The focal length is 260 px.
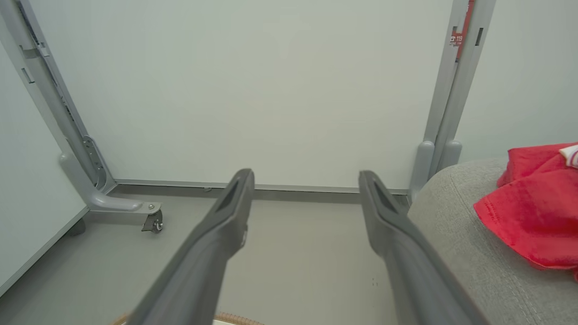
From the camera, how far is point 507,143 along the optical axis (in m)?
0.632

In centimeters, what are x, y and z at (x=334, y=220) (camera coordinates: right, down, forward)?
(13.2, 16.9, 76.1)

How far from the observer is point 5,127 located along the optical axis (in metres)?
0.549

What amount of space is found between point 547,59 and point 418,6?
308 millimetres

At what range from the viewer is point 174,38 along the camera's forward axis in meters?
0.606

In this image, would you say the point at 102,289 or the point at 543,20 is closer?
the point at 543,20

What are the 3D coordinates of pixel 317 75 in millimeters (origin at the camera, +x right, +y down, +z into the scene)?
(68, -202, 608)

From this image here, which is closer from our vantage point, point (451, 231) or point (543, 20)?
point (451, 231)

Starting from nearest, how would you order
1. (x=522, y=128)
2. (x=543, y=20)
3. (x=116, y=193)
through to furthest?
(x=543, y=20) < (x=522, y=128) < (x=116, y=193)

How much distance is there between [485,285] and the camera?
0.263 metres

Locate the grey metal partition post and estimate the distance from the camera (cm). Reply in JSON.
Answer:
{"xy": [43, 70], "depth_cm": 65.5}

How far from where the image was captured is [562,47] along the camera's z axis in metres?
0.501

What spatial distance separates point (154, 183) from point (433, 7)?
2.948 ft

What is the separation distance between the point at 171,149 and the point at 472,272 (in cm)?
75.6

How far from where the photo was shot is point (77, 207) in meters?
0.731

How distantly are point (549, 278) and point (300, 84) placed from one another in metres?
0.538

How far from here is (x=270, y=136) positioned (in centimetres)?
71.2

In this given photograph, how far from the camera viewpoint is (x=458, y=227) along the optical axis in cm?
32.6
